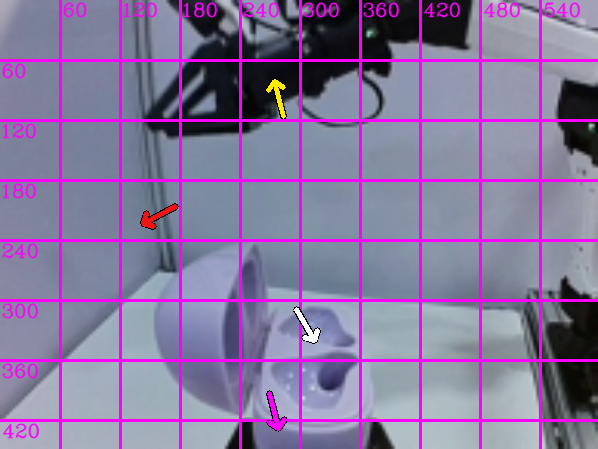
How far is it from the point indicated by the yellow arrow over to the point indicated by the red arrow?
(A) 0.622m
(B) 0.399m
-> A
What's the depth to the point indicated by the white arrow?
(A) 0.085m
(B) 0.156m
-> A
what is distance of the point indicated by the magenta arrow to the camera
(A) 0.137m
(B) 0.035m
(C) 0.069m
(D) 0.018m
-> C
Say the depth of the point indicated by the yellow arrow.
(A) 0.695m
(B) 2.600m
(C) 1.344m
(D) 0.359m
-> D
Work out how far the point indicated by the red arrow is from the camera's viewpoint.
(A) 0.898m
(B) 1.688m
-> A
